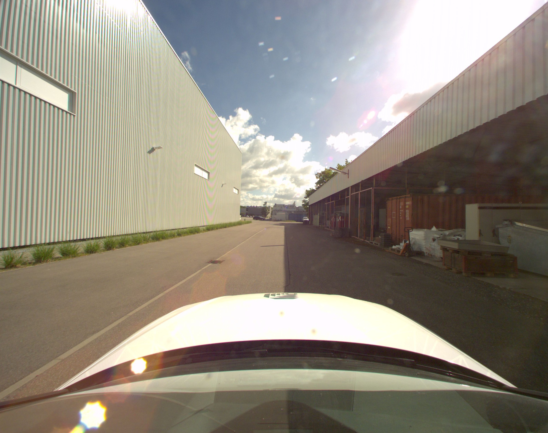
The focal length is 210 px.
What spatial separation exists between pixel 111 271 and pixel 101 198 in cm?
706

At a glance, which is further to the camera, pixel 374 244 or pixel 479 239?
pixel 374 244

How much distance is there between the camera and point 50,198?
26.7 feet

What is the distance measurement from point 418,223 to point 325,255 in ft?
16.0

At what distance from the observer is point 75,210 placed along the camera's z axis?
30.0 ft

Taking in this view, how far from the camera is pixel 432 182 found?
61.9 ft

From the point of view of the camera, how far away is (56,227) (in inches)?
332

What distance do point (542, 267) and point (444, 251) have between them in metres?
1.95

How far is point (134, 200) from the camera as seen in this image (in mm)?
12700

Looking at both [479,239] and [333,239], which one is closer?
[479,239]

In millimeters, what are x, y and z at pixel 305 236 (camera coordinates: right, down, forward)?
(2207, 1656, 16221)

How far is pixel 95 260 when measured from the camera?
6.48m

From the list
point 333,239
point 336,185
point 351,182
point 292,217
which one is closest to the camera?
point 333,239

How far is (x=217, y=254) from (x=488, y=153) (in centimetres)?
1475

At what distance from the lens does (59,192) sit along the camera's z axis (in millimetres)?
8502

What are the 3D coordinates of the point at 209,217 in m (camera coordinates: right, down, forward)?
(-8.50, 0.21, 25.55)

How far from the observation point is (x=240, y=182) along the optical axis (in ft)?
140

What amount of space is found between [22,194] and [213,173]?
19.6 metres

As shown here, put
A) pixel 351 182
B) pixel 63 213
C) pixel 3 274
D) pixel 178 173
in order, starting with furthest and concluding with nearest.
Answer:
pixel 178 173 → pixel 351 182 → pixel 63 213 → pixel 3 274

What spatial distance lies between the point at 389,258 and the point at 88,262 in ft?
32.5

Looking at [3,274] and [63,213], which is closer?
[3,274]

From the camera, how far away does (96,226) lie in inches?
401

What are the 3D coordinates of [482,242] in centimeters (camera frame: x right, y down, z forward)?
(598, 79, 600)
